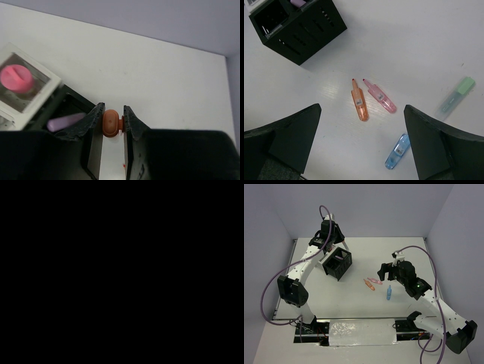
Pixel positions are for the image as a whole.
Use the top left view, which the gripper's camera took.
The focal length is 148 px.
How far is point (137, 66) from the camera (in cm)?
49.5
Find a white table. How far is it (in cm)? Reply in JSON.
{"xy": [150, 67], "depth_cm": 51.4}
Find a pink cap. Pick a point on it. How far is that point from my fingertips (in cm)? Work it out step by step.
Where the fingertips would meet: pixel (114, 107), depth ≈ 14.9 cm
Pink cap: pixel (15, 79), depth ≈ 21.9 cm
Ahead = object depth − fingertip depth = 21.9 − 14.9 = 7.0 cm
Right of the fingertips ≈ -15.1 cm
Down from the fingertips ≈ -3.5 cm
Straight-line distance = √(ahead² + right² + down²) = √(7.0² + (-15.1)² + (-3.5)²) = 17.0 cm
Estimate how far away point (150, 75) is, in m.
0.509
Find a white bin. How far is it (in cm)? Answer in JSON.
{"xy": [52, 79], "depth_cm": 26.5}
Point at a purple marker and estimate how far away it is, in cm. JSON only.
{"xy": [65, 122], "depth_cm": 27.3}
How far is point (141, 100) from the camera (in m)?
0.479
